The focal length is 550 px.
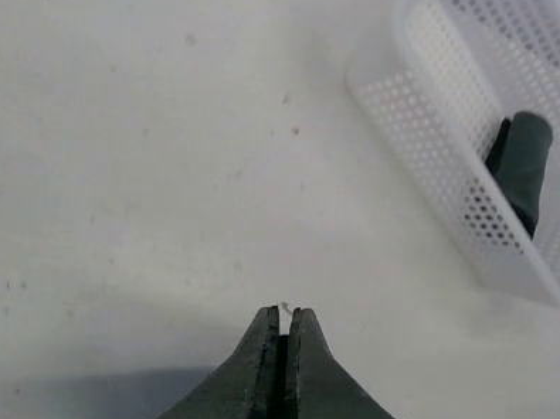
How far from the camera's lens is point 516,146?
1.880ft

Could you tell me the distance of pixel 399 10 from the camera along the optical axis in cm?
39.7

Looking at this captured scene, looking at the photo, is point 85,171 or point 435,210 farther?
point 435,210

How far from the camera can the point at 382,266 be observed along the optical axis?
0.488 metres

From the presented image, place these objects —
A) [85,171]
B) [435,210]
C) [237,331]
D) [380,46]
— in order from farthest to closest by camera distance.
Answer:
1. [435,210]
2. [380,46]
3. [237,331]
4. [85,171]

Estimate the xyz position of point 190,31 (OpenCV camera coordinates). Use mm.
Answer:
(-65, -131, 417)

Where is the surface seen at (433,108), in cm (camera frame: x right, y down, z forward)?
(11.6, -7.7, 41.2)

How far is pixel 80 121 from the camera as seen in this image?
36.0 cm

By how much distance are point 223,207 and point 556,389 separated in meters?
0.469

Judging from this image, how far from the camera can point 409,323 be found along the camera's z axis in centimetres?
49.5

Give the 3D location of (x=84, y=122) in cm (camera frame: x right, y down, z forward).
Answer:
(-12.3, -5.5, 36.1)

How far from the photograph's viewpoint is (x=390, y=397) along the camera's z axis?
46.8 cm

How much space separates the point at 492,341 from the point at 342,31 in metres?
0.348

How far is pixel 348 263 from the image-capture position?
0.466m

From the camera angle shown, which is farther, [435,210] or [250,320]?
[435,210]

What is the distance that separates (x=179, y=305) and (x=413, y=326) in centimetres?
23.0

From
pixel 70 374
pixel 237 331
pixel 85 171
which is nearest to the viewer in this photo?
pixel 70 374

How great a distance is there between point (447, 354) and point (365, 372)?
0.108m

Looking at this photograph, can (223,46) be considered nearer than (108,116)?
No

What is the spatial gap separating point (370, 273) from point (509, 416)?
0.243m

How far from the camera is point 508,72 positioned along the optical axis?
0.612 meters

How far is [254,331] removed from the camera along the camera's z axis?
12.3cm

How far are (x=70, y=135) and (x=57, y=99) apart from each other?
0.076 ft
